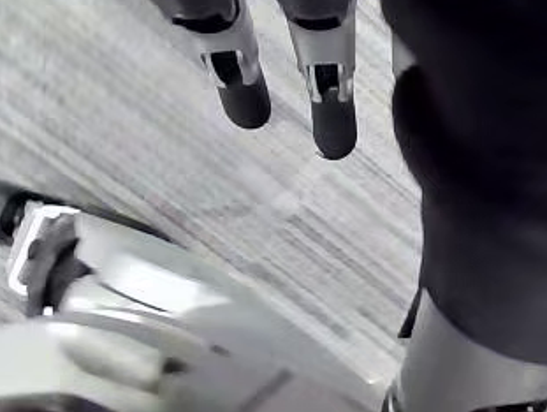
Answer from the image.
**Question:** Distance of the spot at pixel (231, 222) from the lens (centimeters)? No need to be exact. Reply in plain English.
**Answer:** Measured from the camera, the spot at pixel (231, 222) is 61 cm away.

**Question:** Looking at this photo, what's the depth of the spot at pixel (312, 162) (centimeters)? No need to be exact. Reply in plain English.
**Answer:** The distance from the camera to the spot at pixel (312, 162) is 62 cm.

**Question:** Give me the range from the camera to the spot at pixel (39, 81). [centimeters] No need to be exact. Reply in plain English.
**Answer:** The spot at pixel (39, 81) appears at a camera distance of 61 cm.

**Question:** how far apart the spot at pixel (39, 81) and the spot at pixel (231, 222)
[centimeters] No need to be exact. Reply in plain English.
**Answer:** Going straight from the spot at pixel (39, 81) to the spot at pixel (231, 222) covers 23 cm.

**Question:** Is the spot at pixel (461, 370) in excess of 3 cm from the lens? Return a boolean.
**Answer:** True

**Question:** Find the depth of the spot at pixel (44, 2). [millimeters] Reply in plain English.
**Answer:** The camera is separated from the spot at pixel (44, 2) by 617 mm.

